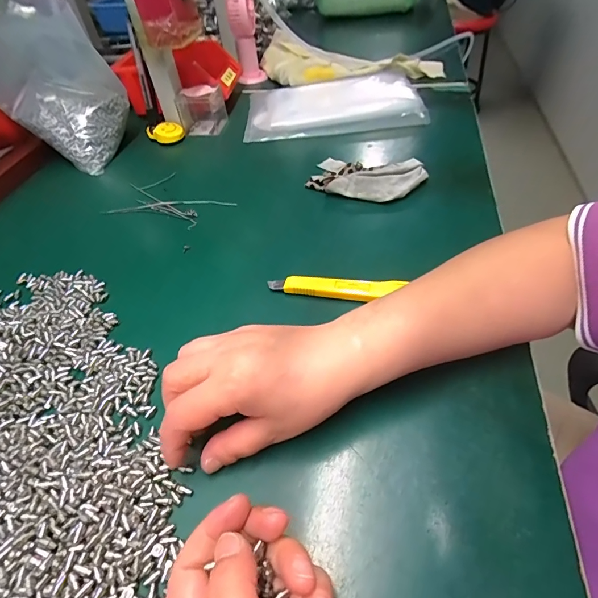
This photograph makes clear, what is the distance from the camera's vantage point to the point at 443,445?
0.25 metres

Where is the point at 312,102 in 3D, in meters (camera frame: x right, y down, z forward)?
(0.022, -0.305, 0.600)

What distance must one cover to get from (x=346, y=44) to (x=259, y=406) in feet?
3.84

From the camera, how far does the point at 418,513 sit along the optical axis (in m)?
0.22

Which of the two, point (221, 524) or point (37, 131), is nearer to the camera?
point (221, 524)

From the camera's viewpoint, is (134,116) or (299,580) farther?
(134,116)

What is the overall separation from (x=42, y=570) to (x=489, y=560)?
0.24m

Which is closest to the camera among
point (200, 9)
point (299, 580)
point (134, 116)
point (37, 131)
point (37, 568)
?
point (299, 580)

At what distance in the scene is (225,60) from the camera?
0.67 meters

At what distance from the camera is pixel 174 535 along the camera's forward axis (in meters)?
0.23

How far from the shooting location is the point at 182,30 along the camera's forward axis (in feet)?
1.61

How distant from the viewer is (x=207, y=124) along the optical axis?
0.60m

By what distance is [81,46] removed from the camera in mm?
472

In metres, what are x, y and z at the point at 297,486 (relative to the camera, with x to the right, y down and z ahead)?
(-0.001, 0.118, 0.243)

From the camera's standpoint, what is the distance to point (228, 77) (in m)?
0.67

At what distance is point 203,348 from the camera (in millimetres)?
249

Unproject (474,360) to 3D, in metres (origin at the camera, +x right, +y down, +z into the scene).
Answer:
(0.126, 0.044, 0.278)

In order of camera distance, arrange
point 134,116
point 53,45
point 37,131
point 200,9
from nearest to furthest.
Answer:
1. point 53,45
2. point 37,131
3. point 134,116
4. point 200,9

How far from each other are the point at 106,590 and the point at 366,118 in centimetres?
58.7

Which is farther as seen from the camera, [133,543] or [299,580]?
[133,543]

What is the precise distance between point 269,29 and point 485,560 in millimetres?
913

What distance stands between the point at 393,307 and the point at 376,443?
0.09m
